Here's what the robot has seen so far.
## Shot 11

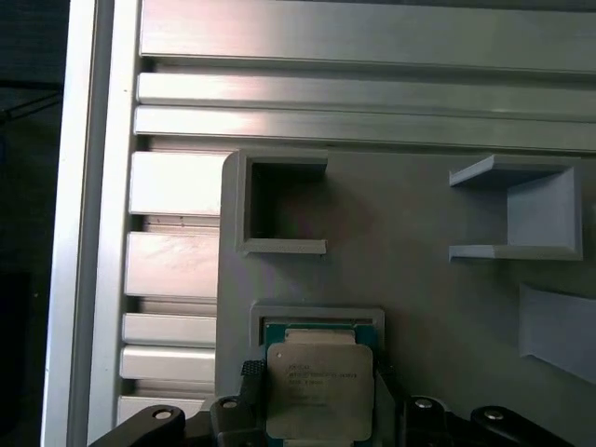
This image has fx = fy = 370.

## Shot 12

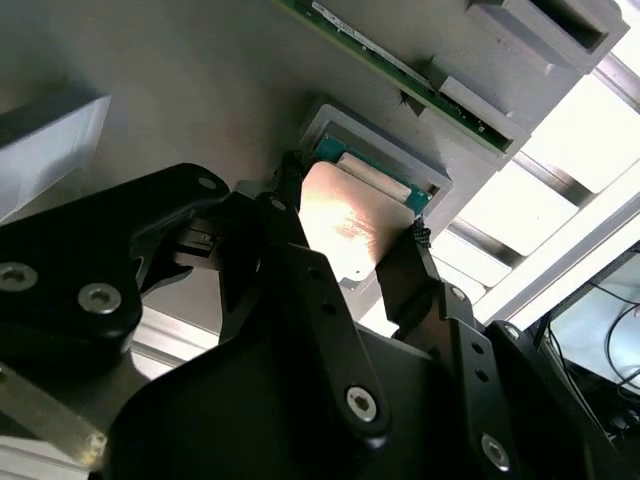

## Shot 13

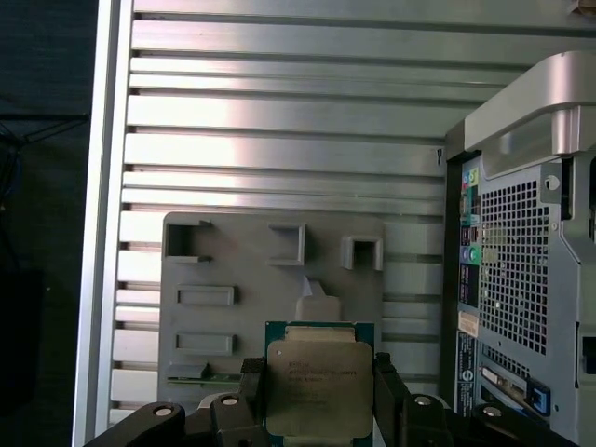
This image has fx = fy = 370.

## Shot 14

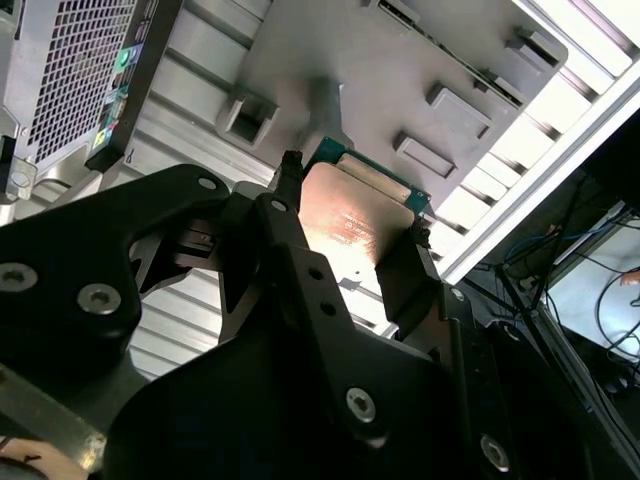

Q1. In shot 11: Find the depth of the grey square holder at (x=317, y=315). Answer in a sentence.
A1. The camera is 16.4 cm from the grey square holder at (x=317, y=315).

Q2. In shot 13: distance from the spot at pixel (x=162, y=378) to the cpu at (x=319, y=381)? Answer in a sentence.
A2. The distance is about 26.8 cm.

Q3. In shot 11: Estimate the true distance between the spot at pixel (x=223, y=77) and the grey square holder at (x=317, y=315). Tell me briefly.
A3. Around 12.5 cm, point to point.

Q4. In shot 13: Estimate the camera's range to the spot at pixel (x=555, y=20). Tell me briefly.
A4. Close to 37.8 cm.

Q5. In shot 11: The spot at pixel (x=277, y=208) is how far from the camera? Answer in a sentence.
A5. It's roughly 17.4 cm from the lens.

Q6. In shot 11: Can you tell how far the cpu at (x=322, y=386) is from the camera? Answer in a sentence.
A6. Its depth is about 14.5 cm.

